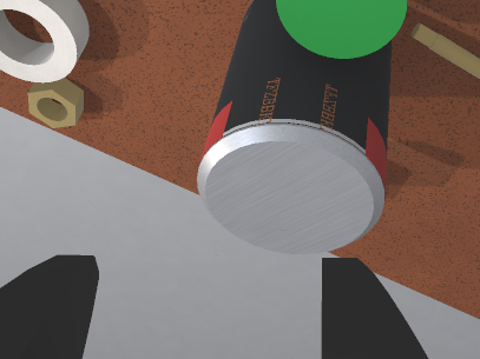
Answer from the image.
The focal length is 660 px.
Measured along the approach axis, the fingertips are short of the roll of tape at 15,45 by 23 cm.
To be level with the can at 296,140, the gripper must still advance 11 cm.
Laterally, the nut lies away from the gripper tips by 13 cm to the left.
